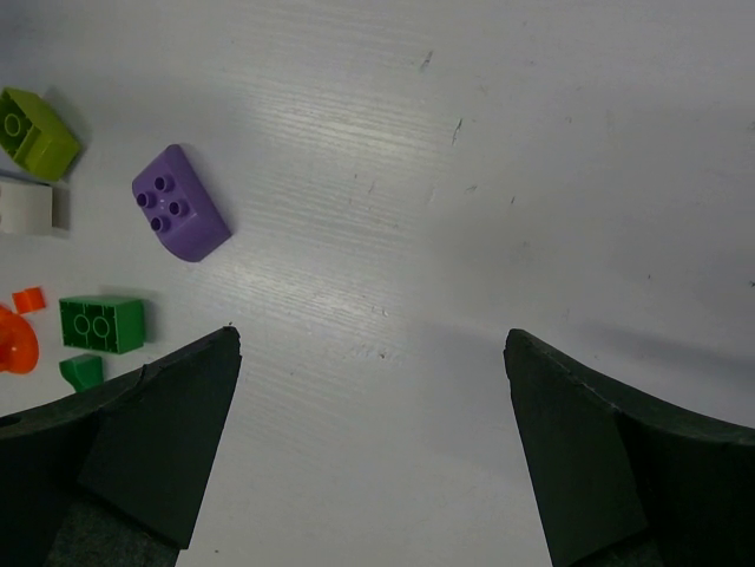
Would the green brick at [106, 324] be in the half of this photo touching the neighbouring image if the neighbour went on the right?
No.
If the gripper moved a little to the right in this view, would it get closer to the green brick at [106, 324]?
No.
